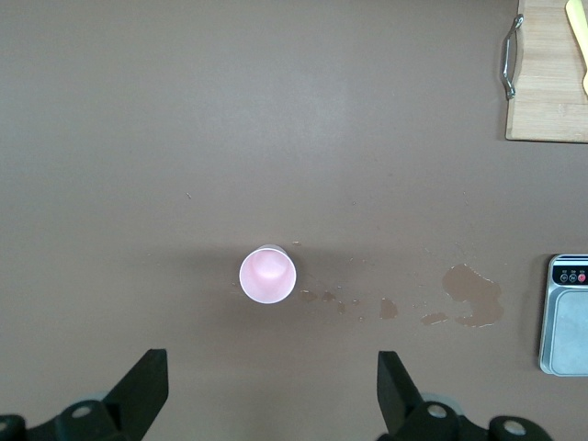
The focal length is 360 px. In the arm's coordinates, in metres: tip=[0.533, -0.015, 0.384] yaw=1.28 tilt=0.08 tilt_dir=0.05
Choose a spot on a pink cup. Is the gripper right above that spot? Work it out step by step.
Pink cup: pixel (268, 271)
Spot straight below the gripper: (283, 223)
Error right in the image ≈ -0.024 m
Error up in the image ≈ -0.074 m
Image right, in the arm's axes = (cos(yaw), sin(yaw)) = (cos(1.28), sin(1.28)) = (0.287, 0.958)
Image up, in the arm's axes = (-sin(yaw), cos(yaw)) = (-0.958, 0.287)
Move = error right · image right + error up · image up = -0.024 · (0.287, 0.958) + (-0.074) · (-0.958, 0.287) = (0.064, -0.044) m
New position = tip + move = (0.533, -0.015) + (0.064, -0.044) = (0.597, -0.059) m
Length of the move = √(0.064² + (-0.044)²) = 0.078 m
Lined up (within 0.02 m)? 0.078 ≥ 0.02, so no
